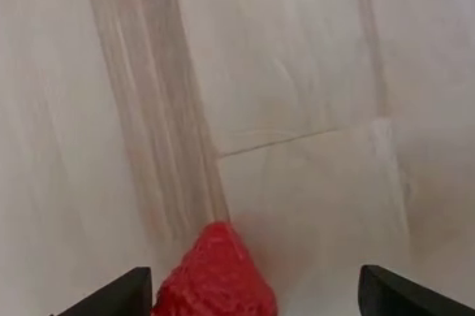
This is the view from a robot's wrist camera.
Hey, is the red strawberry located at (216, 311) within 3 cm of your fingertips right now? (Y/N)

Y

